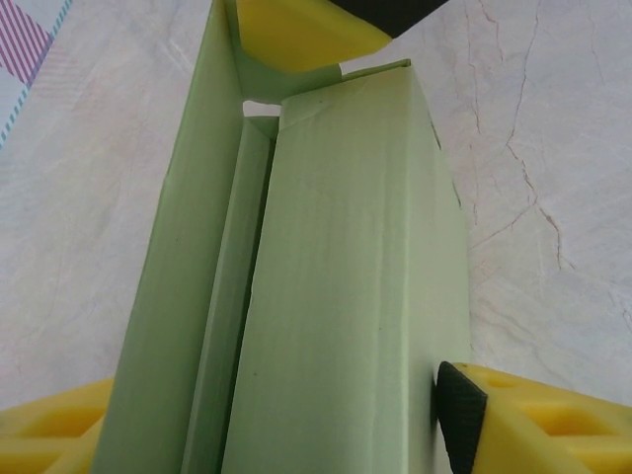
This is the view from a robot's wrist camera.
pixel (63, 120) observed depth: 371 millimeters.
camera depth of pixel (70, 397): 71 millimeters.
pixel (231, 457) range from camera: 74 millimeters.
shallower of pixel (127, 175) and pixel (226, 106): Pixel (226, 106).
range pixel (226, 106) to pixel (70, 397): 71 millimeters.
